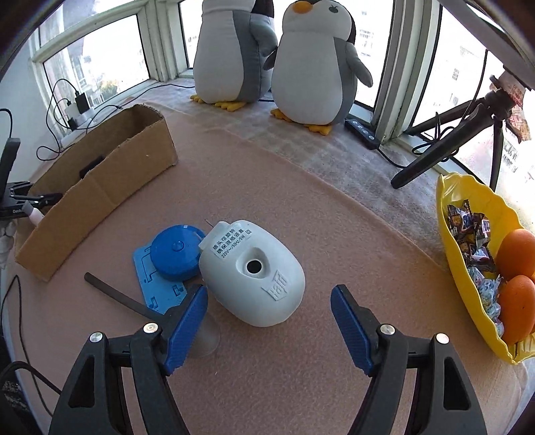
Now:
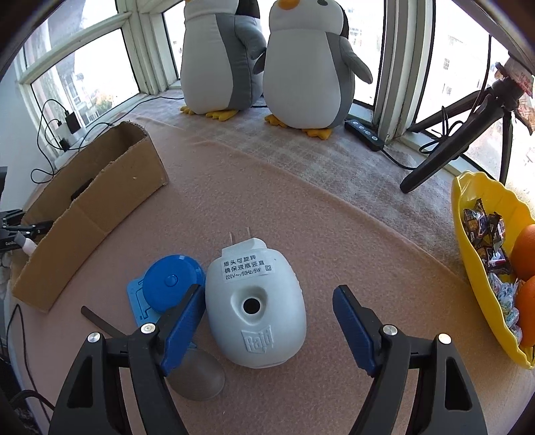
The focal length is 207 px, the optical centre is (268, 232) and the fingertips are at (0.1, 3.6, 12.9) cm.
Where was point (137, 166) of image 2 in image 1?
[151, 145]
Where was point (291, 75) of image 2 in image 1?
[298, 74]
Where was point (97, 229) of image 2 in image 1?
[107, 201]
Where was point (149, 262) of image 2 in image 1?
[157, 231]
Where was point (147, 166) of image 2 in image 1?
[160, 145]
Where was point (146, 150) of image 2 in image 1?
[161, 131]
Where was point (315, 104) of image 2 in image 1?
[319, 102]
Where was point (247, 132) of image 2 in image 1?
[254, 123]
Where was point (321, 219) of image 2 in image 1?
[315, 203]
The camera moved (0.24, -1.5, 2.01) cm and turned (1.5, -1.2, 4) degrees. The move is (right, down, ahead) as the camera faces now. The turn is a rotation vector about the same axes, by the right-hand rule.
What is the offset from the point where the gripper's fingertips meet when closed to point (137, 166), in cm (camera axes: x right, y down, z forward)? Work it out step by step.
Match in image 1: (151, 145)
Lens distortion: too large to triangulate
Estimated depth ≈ 17.2 cm
Right of the camera ≈ -13.3 cm
Down from the camera ≈ -6.7 cm
Offset = (right, down, depth) − fingertips = (-13.3, -6.7, 17.2) − (0.1, 3.6, 12.9) = (-13.4, -10.3, 4.3) cm
Between the fingers? no
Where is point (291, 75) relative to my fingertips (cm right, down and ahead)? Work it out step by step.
Match in image 1: (298, 74)
Lens distortion: too large to triangulate
Estimated depth ≈ 20.0 cm
Right of the camera ≈ 2.8 cm
Down from the camera ≈ -19.3 cm
Offset = (right, down, depth) − fingertips = (2.8, -19.3, 20.0) − (0.1, 3.6, 12.9) = (2.7, -22.9, 7.1) cm
Between the fingers? no
